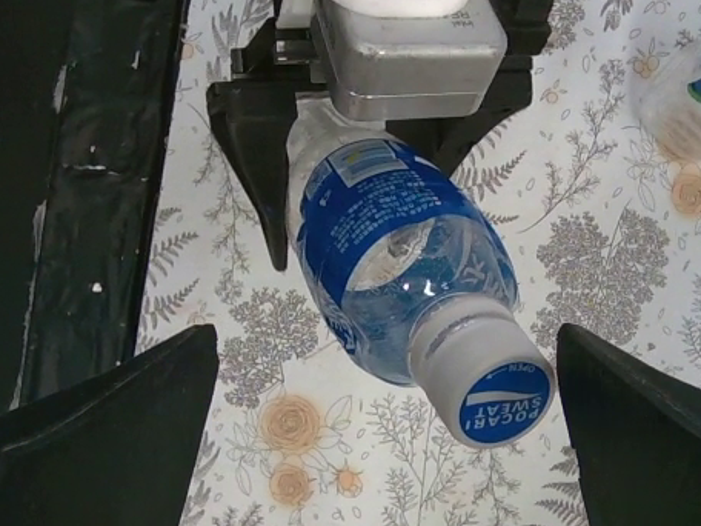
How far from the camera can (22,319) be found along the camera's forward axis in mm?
405

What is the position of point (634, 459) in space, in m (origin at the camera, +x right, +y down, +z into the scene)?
(0.048, 0.033, 0.098)

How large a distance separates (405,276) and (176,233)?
0.27 m

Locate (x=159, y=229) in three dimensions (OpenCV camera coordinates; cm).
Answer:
(-12.3, -2.1, 39.9)

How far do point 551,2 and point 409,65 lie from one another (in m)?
0.04

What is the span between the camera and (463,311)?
0.503ft

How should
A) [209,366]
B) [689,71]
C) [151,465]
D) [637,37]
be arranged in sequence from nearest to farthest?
[151,465], [209,366], [689,71], [637,37]

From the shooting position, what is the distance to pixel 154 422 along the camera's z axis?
113 mm

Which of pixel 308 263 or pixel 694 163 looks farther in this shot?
pixel 694 163

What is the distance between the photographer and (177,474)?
12.5 centimetres

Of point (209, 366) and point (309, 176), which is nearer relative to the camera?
point (209, 366)

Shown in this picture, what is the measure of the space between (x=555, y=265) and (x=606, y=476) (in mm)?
300

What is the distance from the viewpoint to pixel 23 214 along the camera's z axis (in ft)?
1.32

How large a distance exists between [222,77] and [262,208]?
6.94 inches

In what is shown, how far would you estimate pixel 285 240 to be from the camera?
0.27 meters

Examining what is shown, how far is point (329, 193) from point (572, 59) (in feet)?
0.87

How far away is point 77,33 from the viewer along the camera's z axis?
1.298 feet

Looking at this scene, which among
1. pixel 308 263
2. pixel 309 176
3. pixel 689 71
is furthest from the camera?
pixel 689 71

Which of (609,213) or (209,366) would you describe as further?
(609,213)

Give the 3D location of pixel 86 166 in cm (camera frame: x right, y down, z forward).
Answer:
(-17.0, -6.2, 40.1)

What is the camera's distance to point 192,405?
0.13 meters

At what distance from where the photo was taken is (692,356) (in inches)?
15.61

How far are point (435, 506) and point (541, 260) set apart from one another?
0.594 feet
